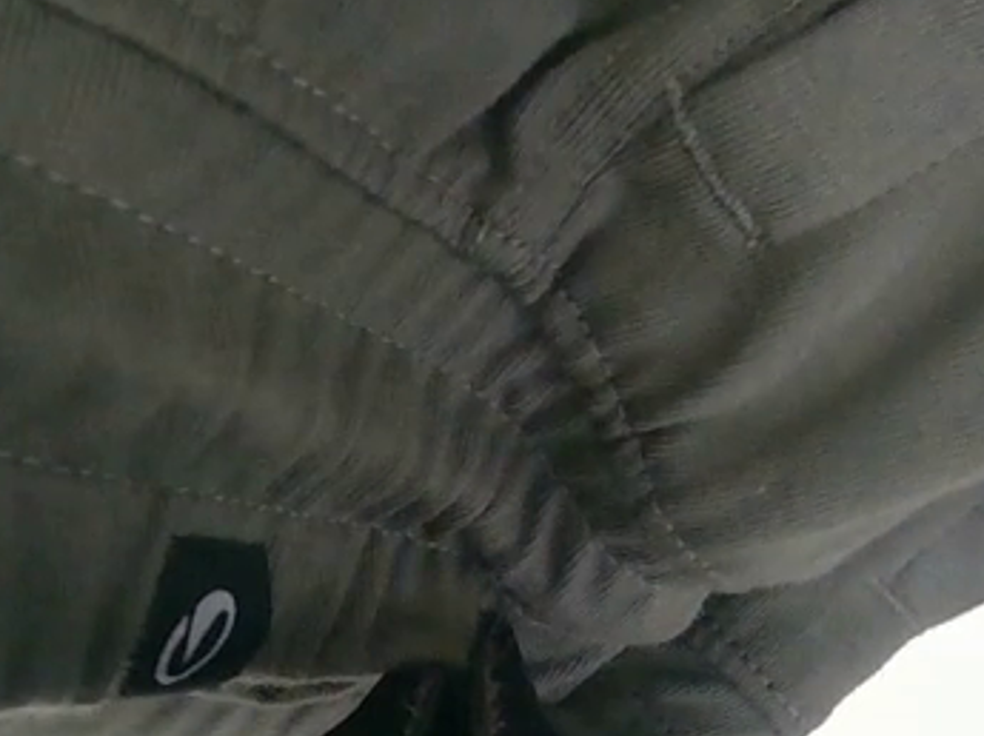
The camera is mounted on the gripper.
How far from the camera would you say the small black label seen at column 206, row 629 is in cm? A rough figure will do. Answer in a sentence.
Answer: I'd say 11 cm.
